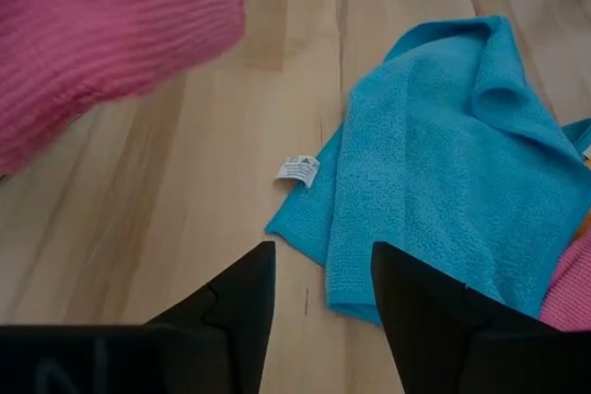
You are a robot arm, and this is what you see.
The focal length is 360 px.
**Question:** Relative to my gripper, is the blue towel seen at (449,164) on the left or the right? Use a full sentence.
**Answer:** To reach the blue towel seen at (449,164), the hand has to go right.

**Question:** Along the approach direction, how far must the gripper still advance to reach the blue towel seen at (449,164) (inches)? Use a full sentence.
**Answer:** In the gripper's forward direction, the gap from the tips to the blue towel seen at (449,164) measures 4.8 inches.

